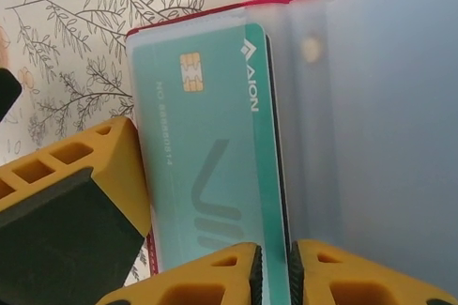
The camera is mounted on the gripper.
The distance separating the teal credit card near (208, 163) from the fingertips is 1.4 inches.
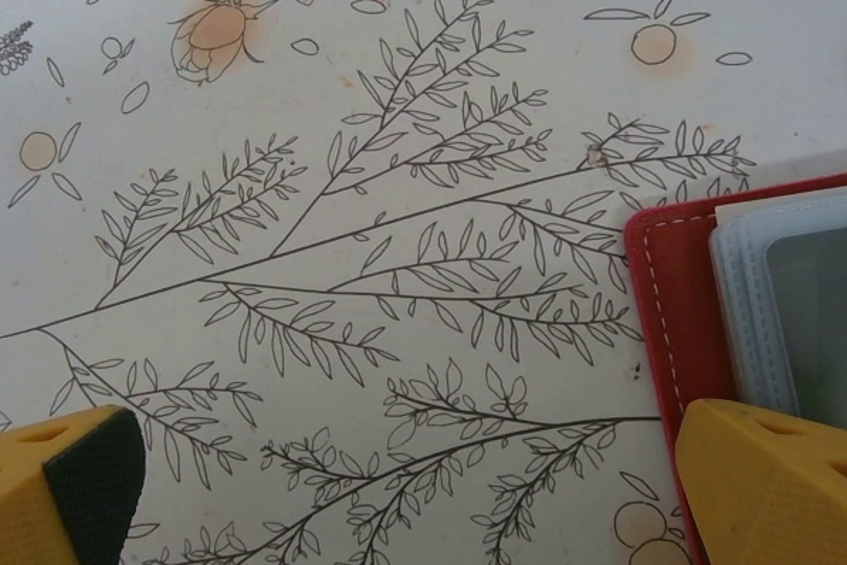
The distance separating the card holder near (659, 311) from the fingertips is 2.0 inches.
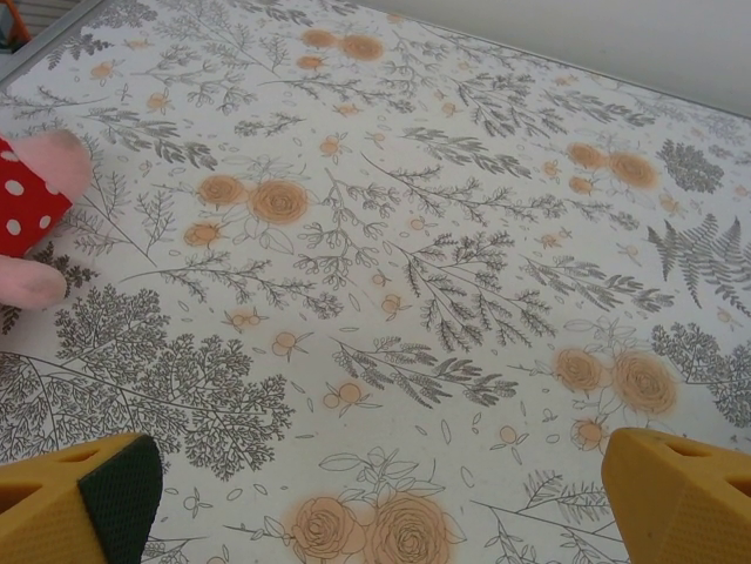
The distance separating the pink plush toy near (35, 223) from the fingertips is 9.9 inches.
